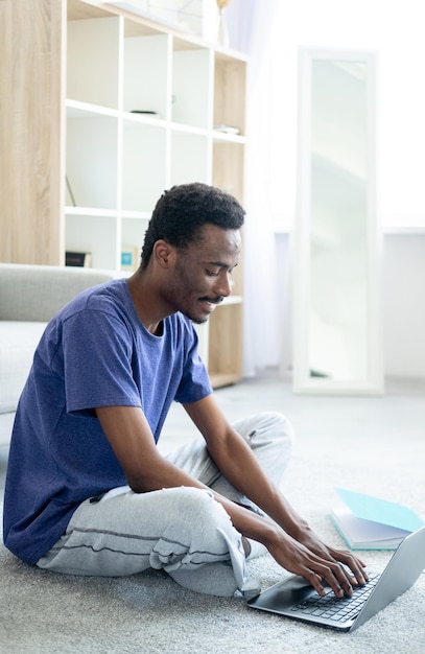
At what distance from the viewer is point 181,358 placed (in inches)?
73.8

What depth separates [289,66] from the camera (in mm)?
4684

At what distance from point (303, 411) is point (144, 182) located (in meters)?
1.15

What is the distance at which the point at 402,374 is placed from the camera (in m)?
4.71

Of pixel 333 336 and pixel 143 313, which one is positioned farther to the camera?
pixel 333 336

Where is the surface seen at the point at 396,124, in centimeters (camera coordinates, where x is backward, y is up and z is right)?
(-455, 96, 87)

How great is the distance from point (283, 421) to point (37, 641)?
0.81 meters

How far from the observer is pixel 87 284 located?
2.90 metres

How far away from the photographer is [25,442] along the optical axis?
1812 millimetres

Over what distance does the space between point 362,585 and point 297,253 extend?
2617 mm

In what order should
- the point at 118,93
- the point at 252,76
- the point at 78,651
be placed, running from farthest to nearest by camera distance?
1. the point at 252,76
2. the point at 118,93
3. the point at 78,651

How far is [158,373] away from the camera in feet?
5.96

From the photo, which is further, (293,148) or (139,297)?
(293,148)

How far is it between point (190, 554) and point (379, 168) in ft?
9.45

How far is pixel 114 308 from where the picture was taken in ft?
5.54

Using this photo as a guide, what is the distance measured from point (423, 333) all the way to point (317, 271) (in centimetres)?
74

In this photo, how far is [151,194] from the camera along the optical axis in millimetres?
3992

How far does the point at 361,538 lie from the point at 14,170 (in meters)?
2.01

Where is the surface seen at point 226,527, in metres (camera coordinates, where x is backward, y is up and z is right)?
(-1.62, -0.34, 0.02)

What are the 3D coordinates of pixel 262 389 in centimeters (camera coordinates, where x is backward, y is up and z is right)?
(-434, -28, 23)

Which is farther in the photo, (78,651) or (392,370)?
(392,370)

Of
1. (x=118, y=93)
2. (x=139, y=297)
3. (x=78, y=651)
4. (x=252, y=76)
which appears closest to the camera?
(x=78, y=651)

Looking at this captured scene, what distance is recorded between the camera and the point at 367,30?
455 centimetres
